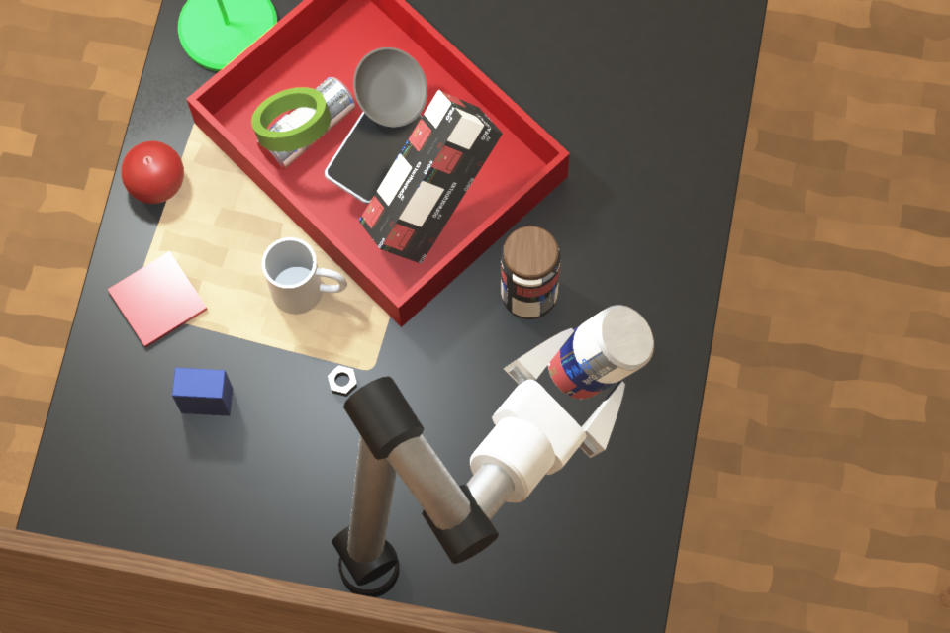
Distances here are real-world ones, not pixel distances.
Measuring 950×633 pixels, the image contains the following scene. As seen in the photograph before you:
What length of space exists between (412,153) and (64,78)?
1.382 metres

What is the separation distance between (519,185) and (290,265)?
0.316 m

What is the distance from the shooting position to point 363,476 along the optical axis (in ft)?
6.641

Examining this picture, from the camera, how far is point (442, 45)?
2580mm

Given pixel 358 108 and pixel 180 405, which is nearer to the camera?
pixel 180 405

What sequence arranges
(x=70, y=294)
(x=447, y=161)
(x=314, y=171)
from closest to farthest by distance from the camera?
(x=447, y=161)
(x=314, y=171)
(x=70, y=294)

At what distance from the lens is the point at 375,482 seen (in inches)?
79.69

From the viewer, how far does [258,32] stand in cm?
265.0

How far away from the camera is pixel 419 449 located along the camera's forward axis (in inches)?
75.61

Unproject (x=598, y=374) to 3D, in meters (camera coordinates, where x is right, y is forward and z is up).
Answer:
(0.133, 2.131, -0.062)

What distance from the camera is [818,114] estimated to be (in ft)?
11.823

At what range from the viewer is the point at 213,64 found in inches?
103.78

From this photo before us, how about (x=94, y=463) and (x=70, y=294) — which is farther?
(x=70, y=294)

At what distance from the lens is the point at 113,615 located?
218.6 centimetres

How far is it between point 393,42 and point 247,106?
0.702 ft

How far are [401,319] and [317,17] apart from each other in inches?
17.56

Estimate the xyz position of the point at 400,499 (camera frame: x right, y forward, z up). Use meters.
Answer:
(-0.093, 2.450, -0.228)
